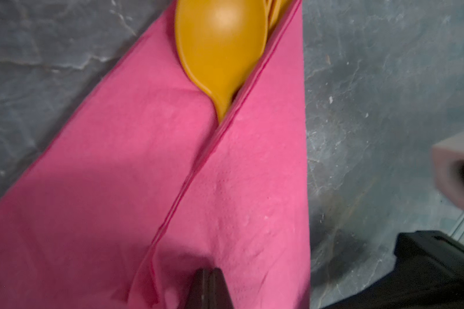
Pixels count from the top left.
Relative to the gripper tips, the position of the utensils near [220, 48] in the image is higher.
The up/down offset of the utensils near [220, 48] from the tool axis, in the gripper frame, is 93mm up.
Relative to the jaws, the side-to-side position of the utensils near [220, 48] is 7mm to the right.
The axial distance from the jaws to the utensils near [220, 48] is 33mm.
